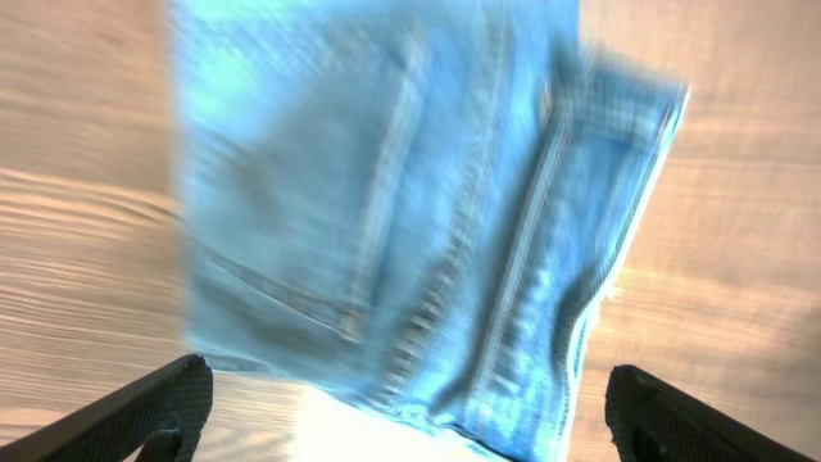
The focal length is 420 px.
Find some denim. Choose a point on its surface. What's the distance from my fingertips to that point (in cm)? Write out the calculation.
Where the fingertips would meet: pixel (407, 379), depth ≈ 9.5 cm
Denim: pixel (423, 148), depth ≈ 25.4 cm
Forward = object depth - fingertip depth = 25.4 - 9.5 = 15.9 cm
Right of the fingertips ≈ 0.8 cm
Down from the fingertips ≈ -8.5 cm
Distance = √(forward² + right² + down²) = √(15.9² + 0.8² + (-8.5)²) = 18.0 cm
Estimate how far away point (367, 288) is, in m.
0.273
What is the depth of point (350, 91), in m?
0.243
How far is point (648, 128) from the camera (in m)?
0.261
